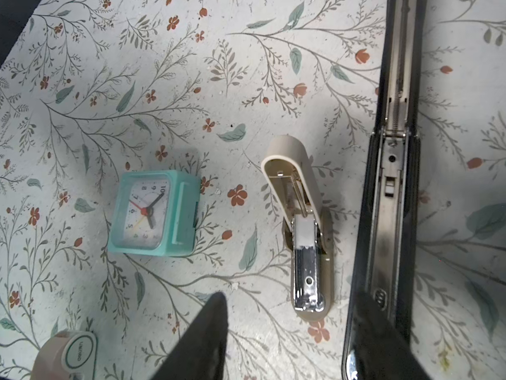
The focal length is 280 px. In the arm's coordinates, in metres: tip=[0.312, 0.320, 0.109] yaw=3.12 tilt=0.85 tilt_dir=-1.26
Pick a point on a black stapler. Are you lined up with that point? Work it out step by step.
Black stapler: pixel (403, 79)
Going straight down, the gripper lands at: (341, 279)
Gap right in the image ≈ 0.052 m
Gap up in the image ≈ 0.110 m
Image right, in the arm's axes = (cos(yaw), sin(yaw)) = (cos(3.12), sin(3.12)) = (-1.000, 0.022)
Image up, in the arm's axes = (-sin(yaw), cos(yaw)) = (-0.022, -1.000)
Move = gap right · image right + gap up · image up = 0.052 · (-1.000, 0.022) + 0.110 · (-0.022, -1.000) = (-0.054, -0.109) m
Target = tip + move = (0.312, 0.320) + (-0.054, -0.109) = (0.258, 0.211) m
Distance to move = √((-0.054)² + (-0.109)²) = 0.122 m
Lined up (within 0.02 m)? 0.122 ≥ 0.02, so no
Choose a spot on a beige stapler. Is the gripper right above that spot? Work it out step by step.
Beige stapler: pixel (306, 224)
Going straight down, the gripper lands at: (341, 279)
Gap right in the image ≈ -0.016 m
Gap up in the image ≈ 0.032 m
Image right, in the arm's axes = (cos(yaw), sin(yaw)) = (cos(3.12), sin(3.12)) = (-1.000, 0.022)
Image up, in the arm's axes = (-sin(yaw), cos(yaw)) = (-0.022, -1.000)
Move = gap right · image right + gap up · image up = -0.016 · (-1.000, 0.022) + 0.032 · (-0.022, -1.000) = (0.015, -0.032) m
Target = tip + move = (0.312, 0.320) + (0.015, -0.032) = (0.327, 0.288) m
Distance to move = √(0.015² + (-0.032)²) = 0.035 m
Lined up (within 0.02 m)? 0.035 ≥ 0.02, so no
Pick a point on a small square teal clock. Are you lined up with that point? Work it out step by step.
Small square teal clock: pixel (151, 212)
Going straight down, the gripper lands at: (341, 279)
Gap right in the image ≈ -0.143 m
Gap up in the image ≈ 0.044 m
Image right, in the arm's axes = (cos(yaw), sin(yaw)) = (cos(3.12), sin(3.12)) = (-1.000, 0.022)
Image up, in the arm's axes = (-sin(yaw), cos(yaw)) = (-0.022, -1.000)
Move = gap right · image right + gap up · image up = -0.143 · (-1.000, 0.022) + 0.044 · (-0.022, -1.000) = (0.142, -0.047) m
Target = tip + move = (0.312, 0.320) + (0.142, -0.047) = (0.454, 0.273) m
Distance to move = √(0.142² + (-0.047)²) = 0.150 m
Lined up (within 0.02 m)? 0.150 ≥ 0.02, so no
